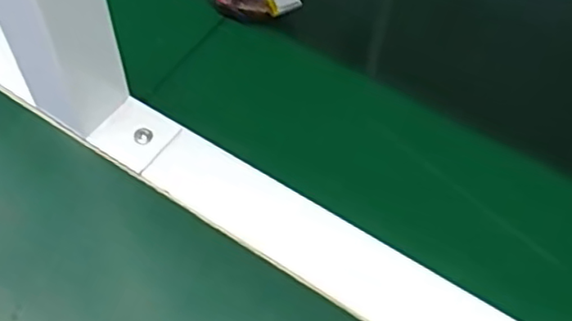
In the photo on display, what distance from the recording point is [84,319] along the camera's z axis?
0.30 meters

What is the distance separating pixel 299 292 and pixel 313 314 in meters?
0.01

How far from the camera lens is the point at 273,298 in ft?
1.02

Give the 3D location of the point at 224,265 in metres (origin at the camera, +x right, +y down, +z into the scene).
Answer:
(-0.031, 0.052, 0.320)

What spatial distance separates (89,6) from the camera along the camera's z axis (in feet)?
1.00

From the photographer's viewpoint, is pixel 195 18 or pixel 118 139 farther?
pixel 195 18

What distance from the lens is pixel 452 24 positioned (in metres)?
1.01

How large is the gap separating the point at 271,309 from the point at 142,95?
0.505ft

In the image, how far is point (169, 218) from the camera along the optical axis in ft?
1.10

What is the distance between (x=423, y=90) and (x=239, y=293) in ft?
2.65

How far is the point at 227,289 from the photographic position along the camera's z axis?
1.024ft

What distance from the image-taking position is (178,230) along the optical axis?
33.1cm

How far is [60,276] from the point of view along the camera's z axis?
31.5cm

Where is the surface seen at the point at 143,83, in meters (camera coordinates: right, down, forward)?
(-0.087, -0.047, 0.383)

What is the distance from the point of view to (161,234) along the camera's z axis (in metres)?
0.33

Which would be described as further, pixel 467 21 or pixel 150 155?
pixel 467 21

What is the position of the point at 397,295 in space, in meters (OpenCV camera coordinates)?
(0.082, 0.100, 0.487)

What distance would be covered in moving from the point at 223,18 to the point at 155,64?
0.197 feet

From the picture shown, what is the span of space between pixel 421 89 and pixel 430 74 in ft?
0.09

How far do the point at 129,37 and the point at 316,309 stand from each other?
7.93 inches

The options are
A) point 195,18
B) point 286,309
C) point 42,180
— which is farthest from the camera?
point 195,18

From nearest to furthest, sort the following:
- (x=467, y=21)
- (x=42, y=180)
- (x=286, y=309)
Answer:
(x=286, y=309) < (x=42, y=180) < (x=467, y=21)

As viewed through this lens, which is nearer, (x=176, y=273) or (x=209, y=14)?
(x=176, y=273)
